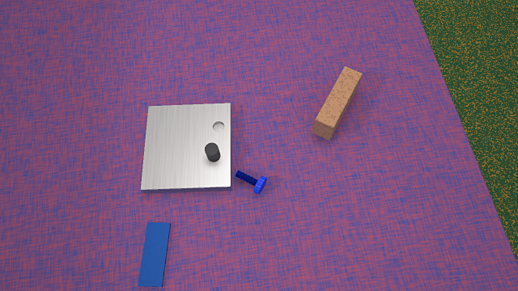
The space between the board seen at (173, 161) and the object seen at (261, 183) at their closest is 4 millimeters.
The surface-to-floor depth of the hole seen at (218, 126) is 6 millimeters.
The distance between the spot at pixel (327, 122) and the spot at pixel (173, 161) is 168 millimeters.
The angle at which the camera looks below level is 66°.
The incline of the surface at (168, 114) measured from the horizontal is 0°.
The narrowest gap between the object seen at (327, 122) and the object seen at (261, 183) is 77 millimeters.
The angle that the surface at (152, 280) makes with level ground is 0°.
